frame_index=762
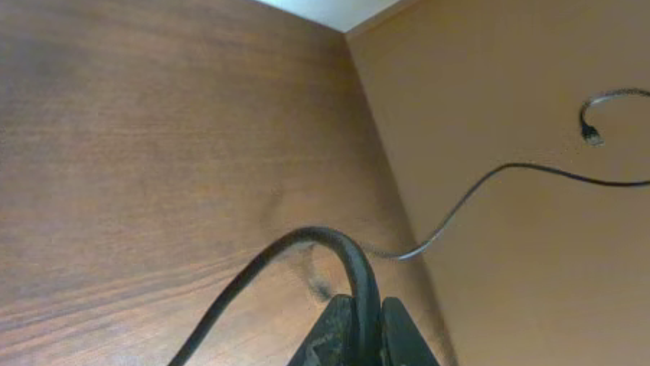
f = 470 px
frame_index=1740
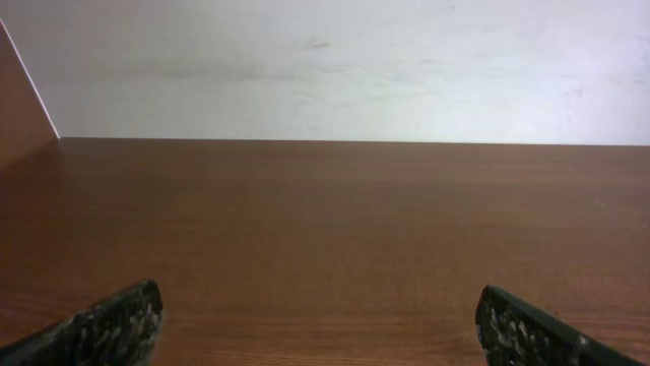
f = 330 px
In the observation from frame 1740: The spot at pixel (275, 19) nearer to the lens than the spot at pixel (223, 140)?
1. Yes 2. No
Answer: 1. Yes
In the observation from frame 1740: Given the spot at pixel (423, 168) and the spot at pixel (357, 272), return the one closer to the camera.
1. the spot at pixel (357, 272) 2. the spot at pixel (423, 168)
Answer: 1. the spot at pixel (357, 272)
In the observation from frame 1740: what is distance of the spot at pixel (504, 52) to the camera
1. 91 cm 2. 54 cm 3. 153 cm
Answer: 2. 54 cm
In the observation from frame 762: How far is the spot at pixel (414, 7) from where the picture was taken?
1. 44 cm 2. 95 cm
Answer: 2. 95 cm
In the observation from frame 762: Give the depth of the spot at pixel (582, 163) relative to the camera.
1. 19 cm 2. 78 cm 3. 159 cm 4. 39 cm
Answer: 2. 78 cm
